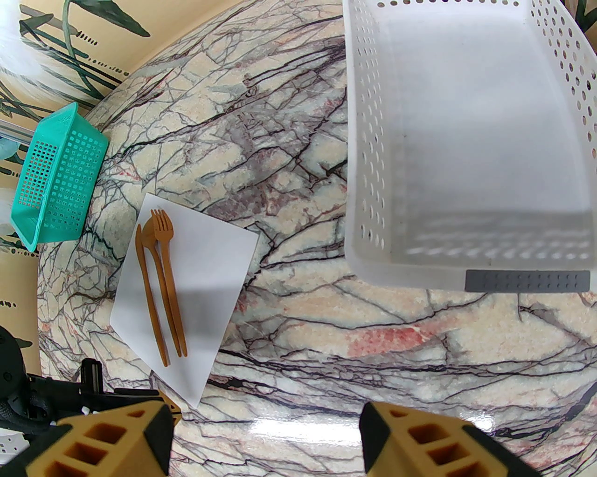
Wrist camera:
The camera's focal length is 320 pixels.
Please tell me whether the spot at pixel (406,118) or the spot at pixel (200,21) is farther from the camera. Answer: Between the spot at pixel (406,118) and the spot at pixel (200,21), the object deeper in the scene is the spot at pixel (200,21).
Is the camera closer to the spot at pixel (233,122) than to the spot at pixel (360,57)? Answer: no
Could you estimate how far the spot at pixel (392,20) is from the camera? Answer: The spot at pixel (392,20) appears at a camera distance of 244 millimeters.
